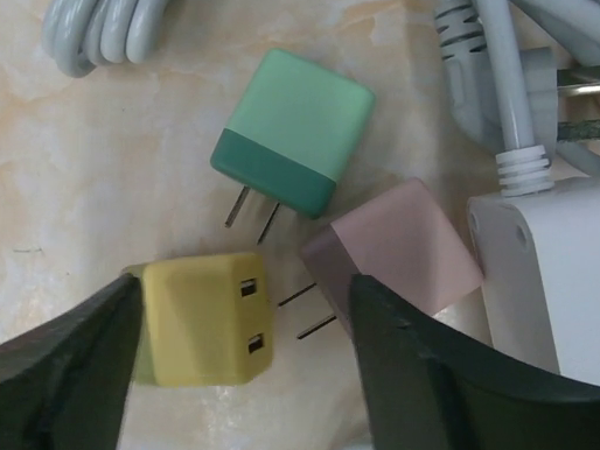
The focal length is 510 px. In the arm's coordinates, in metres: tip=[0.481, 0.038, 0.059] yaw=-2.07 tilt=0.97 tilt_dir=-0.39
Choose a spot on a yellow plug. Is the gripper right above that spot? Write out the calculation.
Yellow plug: pixel (206, 347)
Where the gripper would land: (260, 278)
Error right in the image ≈ -0.014 m
Error up in the image ≈ -0.021 m
Image right, in the arm's axes = (cos(yaw), sin(yaw)) = (cos(-2.07), sin(-2.07)) = (-0.479, -0.878)
Image up, in the arm's axes = (-sin(yaw), cos(yaw)) = (0.878, -0.479)
Move = error right * image right + error up * image up = -0.014 * (-0.479, -0.878) + (-0.021) * (0.878, -0.479) = (-0.012, 0.022) m
Target = tip + move = (0.481, 0.038) + (-0.012, 0.022) = (0.469, 0.060) m
Length of the move = sqrt((-0.012)^2 + 0.022^2) = 0.025 m
Lined up (within 0.02 m)? 0.025 >= 0.02, so no
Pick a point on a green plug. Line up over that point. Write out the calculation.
Green plug: pixel (292, 133)
Where the gripper would land: (260, 278)
Error right in the image ≈ 0.012 m
Error up in the image ≈ 0.047 m
Image right, in the arm's axes = (cos(yaw), sin(yaw)) = (cos(-2.07), sin(-2.07)) = (-0.479, -0.878)
Image up, in the arm's axes = (-sin(yaw), cos(yaw)) = (0.878, -0.479)
Move = error right * image right + error up * image up = 0.012 * (-0.479, -0.878) + 0.047 * (0.878, -0.479) = (0.036, -0.033) m
Target = tip + move = (0.481, 0.038) + (0.036, -0.033) = (0.517, 0.005) m
Length of the move = sqrt(0.036^2 + (-0.033)^2) = 0.049 m
Lined up to begin with (within 0.02 m)? 0.049 >= 0.02, so no
